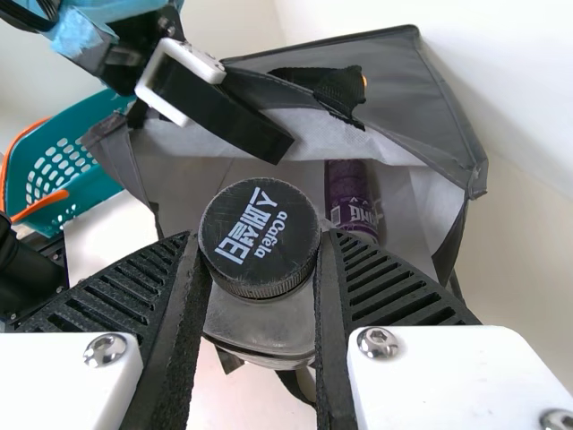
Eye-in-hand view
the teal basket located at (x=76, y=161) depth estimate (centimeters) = 75
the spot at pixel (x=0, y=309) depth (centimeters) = 47
